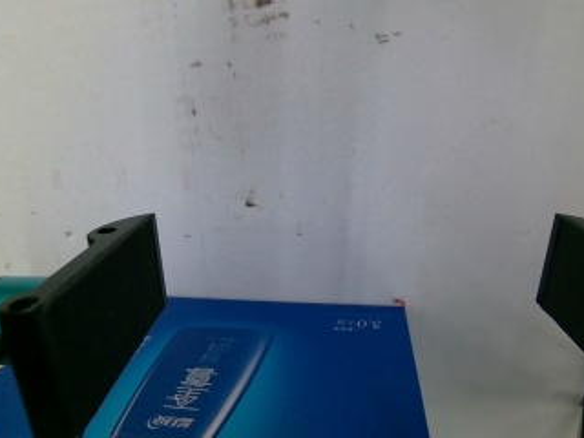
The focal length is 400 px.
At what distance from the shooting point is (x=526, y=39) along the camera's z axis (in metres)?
0.237

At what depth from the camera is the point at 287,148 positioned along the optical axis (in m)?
0.281

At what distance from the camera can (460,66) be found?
248mm

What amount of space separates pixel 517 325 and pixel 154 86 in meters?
0.320

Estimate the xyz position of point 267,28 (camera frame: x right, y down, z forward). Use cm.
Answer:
(-1.6, -12.5, 26.1)

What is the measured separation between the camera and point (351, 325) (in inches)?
10.82

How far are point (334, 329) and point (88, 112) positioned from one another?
0.779ft

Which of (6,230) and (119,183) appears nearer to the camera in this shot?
(119,183)

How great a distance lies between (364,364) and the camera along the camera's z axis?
0.770ft

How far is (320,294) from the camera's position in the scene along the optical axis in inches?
12.14

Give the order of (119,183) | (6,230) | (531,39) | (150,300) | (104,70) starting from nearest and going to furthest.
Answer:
1. (150,300)
2. (531,39)
3. (104,70)
4. (119,183)
5. (6,230)

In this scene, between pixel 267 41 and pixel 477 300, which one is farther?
pixel 477 300

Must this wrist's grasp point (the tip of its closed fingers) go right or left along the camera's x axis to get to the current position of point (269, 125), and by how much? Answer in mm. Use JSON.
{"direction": "left", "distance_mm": 32}

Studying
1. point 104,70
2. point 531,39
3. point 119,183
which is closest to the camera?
point 531,39

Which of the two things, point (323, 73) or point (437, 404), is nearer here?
point (323, 73)

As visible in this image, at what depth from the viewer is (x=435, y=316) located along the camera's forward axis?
0.978 ft

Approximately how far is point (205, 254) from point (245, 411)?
140 mm

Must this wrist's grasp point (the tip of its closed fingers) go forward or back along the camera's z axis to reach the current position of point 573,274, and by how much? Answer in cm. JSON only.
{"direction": "back", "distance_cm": 2.9}

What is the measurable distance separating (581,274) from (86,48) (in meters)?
0.319

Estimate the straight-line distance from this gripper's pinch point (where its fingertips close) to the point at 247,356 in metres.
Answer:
0.160

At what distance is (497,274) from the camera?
0.281 meters

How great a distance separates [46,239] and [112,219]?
64 millimetres

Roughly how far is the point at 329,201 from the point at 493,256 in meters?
0.125

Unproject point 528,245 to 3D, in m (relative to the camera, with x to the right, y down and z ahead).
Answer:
(0.169, 0.019, 0.272)

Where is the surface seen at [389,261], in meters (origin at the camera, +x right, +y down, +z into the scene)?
(0.073, 0.032, 0.292)

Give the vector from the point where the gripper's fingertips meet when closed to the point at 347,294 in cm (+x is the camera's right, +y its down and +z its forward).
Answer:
(2.7, 5.1, 19.2)

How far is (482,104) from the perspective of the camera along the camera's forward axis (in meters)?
0.252
